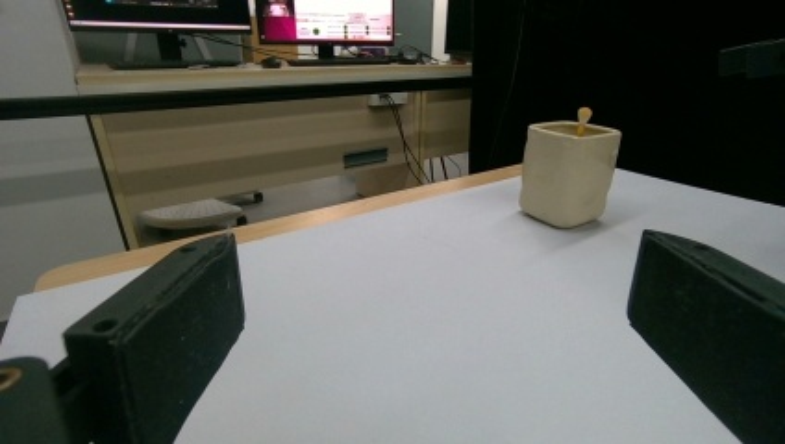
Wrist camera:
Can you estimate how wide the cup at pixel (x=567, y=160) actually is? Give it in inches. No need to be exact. 4 in
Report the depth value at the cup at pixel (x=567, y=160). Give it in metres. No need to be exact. 0.43 m
